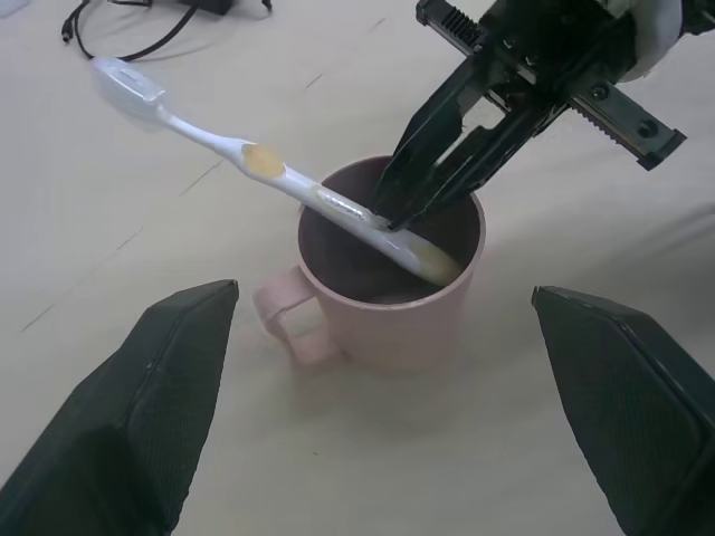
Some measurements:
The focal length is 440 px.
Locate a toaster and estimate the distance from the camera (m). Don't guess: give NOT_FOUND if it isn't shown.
NOT_FOUND
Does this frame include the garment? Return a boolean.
false
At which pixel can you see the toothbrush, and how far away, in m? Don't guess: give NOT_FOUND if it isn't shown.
(267, 169), 0.199 m
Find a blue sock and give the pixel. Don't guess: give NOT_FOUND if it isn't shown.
NOT_FOUND
